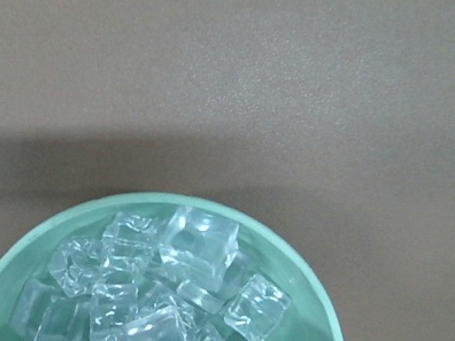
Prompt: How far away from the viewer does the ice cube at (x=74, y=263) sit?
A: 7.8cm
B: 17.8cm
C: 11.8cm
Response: B

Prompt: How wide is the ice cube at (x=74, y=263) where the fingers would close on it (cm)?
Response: 2.0cm

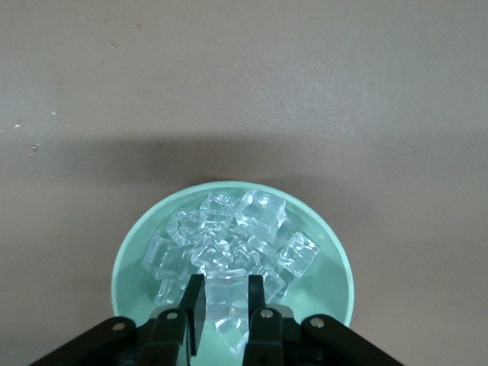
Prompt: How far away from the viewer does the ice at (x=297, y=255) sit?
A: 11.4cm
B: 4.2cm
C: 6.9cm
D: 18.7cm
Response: D

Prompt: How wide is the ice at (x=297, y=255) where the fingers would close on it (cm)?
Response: 2.1cm

